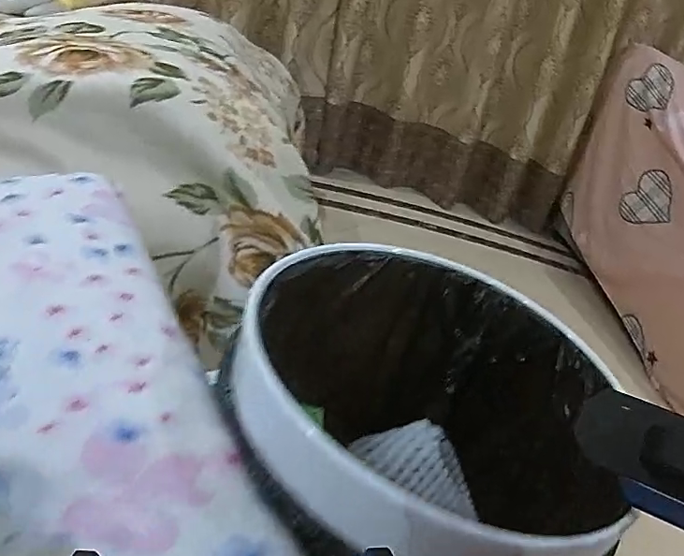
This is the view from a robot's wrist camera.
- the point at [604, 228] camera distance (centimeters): 170
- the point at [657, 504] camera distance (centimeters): 12
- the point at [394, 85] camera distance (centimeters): 180
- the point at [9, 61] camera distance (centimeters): 63
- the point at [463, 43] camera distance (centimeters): 173
